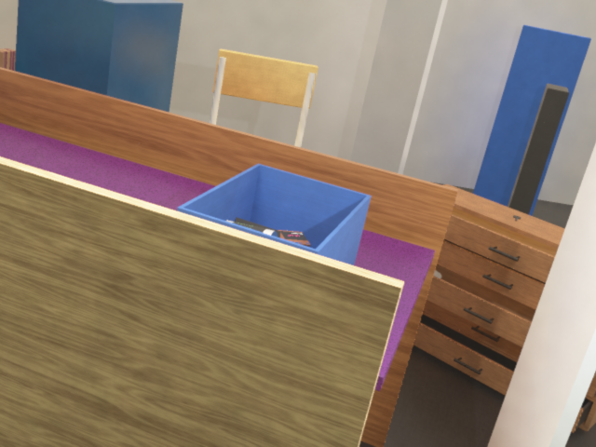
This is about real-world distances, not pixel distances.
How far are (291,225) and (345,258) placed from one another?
19.0 cm

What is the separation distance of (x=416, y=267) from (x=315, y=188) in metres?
0.31

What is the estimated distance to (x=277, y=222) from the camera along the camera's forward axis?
62.18 inches

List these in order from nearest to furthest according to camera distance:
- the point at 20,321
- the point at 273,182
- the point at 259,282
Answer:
1. the point at 259,282
2. the point at 20,321
3. the point at 273,182

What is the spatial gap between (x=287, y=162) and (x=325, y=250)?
722 millimetres

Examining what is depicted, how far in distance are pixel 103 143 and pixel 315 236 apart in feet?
2.70

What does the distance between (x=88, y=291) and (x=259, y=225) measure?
1.792ft

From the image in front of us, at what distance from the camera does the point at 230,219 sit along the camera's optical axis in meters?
1.47

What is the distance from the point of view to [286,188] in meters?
1.55

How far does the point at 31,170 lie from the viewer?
0.89 metres

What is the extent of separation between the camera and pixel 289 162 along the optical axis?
189.2cm

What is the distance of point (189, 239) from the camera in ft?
2.76

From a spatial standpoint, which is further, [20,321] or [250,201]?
[250,201]

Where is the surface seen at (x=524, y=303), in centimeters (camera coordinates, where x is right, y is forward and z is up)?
(74.2, 236.5, -26.1)

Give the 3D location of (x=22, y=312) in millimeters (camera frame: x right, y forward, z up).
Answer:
(-378, 955, -122)

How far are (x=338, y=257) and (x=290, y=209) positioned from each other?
25.3cm

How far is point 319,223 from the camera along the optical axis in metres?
1.55

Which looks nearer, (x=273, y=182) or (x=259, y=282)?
(x=259, y=282)

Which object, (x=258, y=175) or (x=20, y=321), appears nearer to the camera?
(x=20, y=321)

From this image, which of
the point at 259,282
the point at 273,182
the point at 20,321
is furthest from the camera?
the point at 273,182

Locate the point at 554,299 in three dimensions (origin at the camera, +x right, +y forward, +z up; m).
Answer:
(0.532, 1.501, -0.157)

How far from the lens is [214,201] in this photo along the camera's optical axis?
4.454 feet

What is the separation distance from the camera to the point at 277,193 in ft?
5.12
